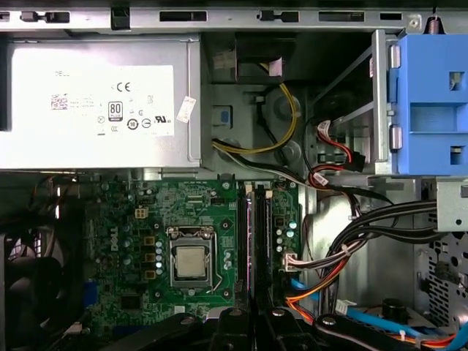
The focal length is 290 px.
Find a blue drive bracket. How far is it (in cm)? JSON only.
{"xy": [428, 84], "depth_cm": 16.4}
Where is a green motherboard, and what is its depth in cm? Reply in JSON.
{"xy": [161, 240], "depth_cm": 31.4}
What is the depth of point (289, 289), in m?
0.289
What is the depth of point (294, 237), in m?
0.315
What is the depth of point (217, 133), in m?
0.327
